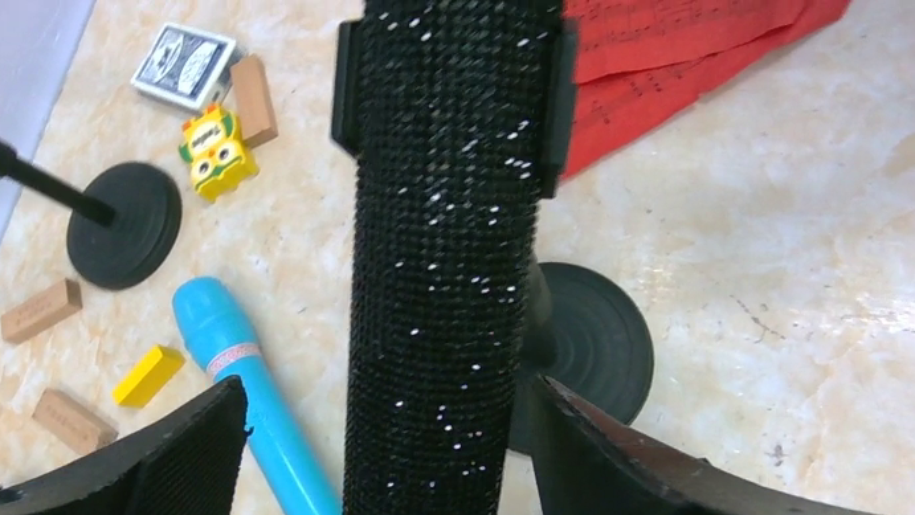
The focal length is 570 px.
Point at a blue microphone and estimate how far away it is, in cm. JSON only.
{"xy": [215, 325], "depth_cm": 36.7}
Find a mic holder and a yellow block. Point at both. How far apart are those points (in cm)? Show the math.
Mic holder: pixel (126, 221), depth ≈ 45.1 cm
Yellow block: pixel (164, 360), depth ≈ 40.2 cm
Gap in the image plane ≈ 11.8 cm
Depth gap = 45.1 - 40.2 = 4.9 cm
Distance = √(gap in the image plane² + depth gap²) = √(11.8² + 4.9²) = 12.8 cm
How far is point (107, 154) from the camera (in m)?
0.51
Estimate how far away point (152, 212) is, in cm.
44.7
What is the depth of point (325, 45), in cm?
44.6
